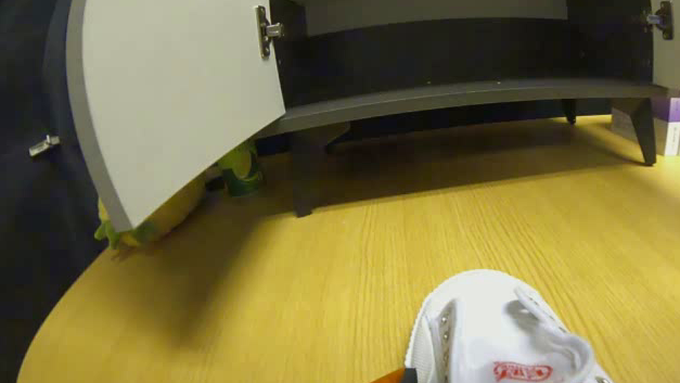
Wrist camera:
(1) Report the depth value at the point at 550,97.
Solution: Estimated at 31.0 centimeters.
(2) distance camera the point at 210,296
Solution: 31.9 centimeters.
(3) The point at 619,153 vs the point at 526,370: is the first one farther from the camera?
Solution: Yes.
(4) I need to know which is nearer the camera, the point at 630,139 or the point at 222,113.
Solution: It looks like the point at 222,113 is nearer.
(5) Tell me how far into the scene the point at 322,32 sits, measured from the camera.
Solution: The depth is 54.5 centimeters.
